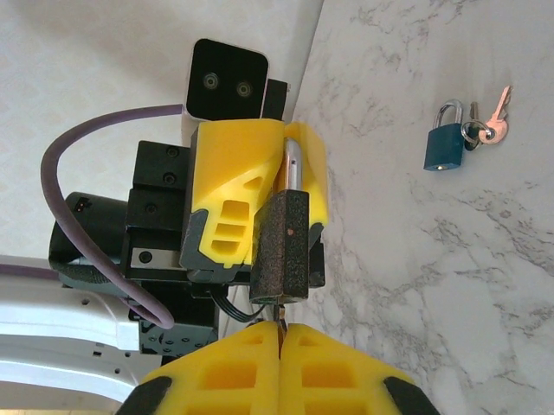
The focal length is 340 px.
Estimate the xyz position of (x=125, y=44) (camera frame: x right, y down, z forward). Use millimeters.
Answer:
(-244, -267, 543)

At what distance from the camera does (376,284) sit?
256 mm

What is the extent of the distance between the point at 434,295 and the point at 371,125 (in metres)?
0.166

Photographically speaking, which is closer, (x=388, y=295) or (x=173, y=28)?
(x=388, y=295)

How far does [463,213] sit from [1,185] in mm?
685

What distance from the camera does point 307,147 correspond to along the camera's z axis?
0.108m

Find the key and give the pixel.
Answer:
(279, 316)

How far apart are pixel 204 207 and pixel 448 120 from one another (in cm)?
17.2

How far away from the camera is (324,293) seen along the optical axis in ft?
1.106

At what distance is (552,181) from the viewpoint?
0.146 metres

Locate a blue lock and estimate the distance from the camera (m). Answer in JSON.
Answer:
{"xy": [443, 143], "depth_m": 0.199}

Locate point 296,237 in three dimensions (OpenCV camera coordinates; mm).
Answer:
(5, 7, 87)

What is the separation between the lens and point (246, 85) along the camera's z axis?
18.5cm

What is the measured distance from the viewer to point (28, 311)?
255 mm

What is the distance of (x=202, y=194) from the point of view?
111mm

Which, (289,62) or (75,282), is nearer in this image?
(75,282)

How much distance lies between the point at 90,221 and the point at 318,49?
41.1cm

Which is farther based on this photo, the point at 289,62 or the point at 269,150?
the point at 289,62

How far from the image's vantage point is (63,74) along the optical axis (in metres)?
0.536
